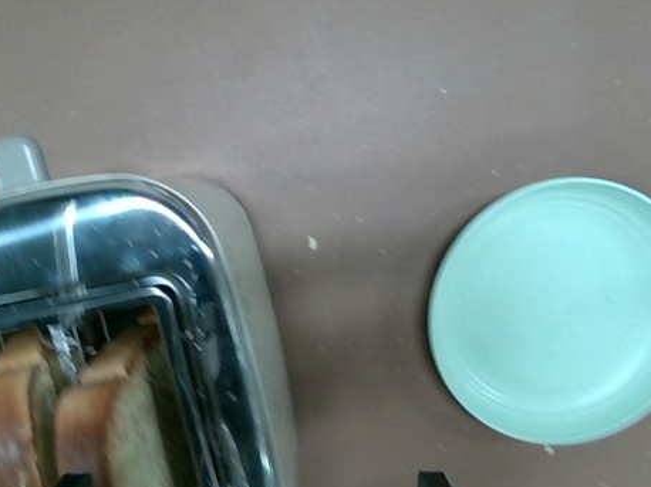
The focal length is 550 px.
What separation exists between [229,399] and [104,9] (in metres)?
0.30

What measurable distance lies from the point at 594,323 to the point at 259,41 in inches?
12.77

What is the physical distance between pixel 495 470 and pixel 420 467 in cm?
6.1

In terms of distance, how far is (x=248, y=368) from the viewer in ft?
0.79

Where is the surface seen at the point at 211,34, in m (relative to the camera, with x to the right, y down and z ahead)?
(-0.081, -0.147, 0.392)

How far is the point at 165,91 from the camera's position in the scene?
1.292 feet

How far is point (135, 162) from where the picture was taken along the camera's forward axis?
0.40 meters

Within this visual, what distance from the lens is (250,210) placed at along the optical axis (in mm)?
407

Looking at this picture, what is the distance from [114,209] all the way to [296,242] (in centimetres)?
20.1

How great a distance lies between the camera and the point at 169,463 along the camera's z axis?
0.24 m

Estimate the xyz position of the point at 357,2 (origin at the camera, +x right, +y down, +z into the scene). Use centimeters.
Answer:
(2.2, -16.9, 39.6)

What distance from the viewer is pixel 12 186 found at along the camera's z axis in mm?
266

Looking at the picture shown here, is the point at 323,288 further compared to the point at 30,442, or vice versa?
the point at 323,288

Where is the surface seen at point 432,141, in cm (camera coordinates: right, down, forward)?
(7.7, -7.4, 41.0)

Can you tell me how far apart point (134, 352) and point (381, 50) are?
27.7 centimetres

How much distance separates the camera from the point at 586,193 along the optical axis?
403 mm

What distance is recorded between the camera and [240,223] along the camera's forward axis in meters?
0.35

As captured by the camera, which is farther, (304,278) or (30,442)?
(304,278)

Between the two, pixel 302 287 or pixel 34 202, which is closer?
pixel 34 202

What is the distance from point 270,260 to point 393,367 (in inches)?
4.96

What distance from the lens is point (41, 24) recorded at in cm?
38.3
